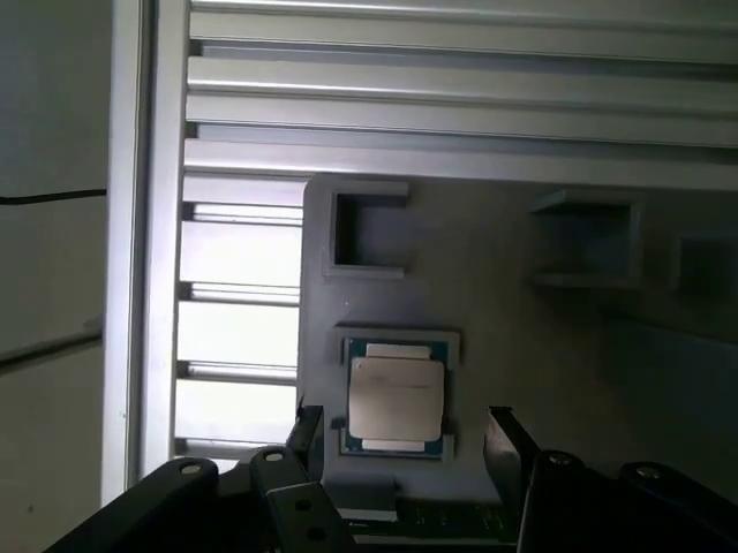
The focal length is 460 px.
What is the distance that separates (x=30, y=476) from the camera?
1.09 meters

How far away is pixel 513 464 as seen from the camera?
0.12 meters

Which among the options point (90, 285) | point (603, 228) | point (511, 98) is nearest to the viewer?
point (603, 228)

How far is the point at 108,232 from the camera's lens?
22.3 centimetres

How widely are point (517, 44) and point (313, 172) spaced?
11.6 cm

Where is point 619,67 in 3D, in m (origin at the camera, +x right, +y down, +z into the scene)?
(0.120, -0.104, 0.217)

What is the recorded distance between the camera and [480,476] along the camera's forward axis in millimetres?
221

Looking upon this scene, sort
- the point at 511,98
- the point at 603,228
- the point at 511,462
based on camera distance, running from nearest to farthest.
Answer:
the point at 511,462, the point at 603,228, the point at 511,98

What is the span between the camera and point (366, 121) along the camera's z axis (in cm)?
22.1

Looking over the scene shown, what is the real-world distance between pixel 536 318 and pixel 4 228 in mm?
1256

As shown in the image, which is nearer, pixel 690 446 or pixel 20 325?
pixel 690 446

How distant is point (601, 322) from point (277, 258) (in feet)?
0.52

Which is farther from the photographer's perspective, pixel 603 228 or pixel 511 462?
pixel 603 228

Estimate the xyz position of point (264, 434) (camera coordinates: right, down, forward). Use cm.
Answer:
(-5.3, 7.7, 22.8)

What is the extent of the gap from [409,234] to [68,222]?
110.6 centimetres

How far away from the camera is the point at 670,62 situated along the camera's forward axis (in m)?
0.22

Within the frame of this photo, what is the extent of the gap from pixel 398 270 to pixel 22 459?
131.7cm

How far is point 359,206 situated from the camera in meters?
0.21

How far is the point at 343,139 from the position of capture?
0.22 metres

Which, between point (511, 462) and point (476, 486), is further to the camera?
point (476, 486)

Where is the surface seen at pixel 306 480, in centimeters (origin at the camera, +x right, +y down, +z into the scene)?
(-1.3, 4.1, 9.3)

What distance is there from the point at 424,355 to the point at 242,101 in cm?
15.0

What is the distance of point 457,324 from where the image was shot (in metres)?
0.22
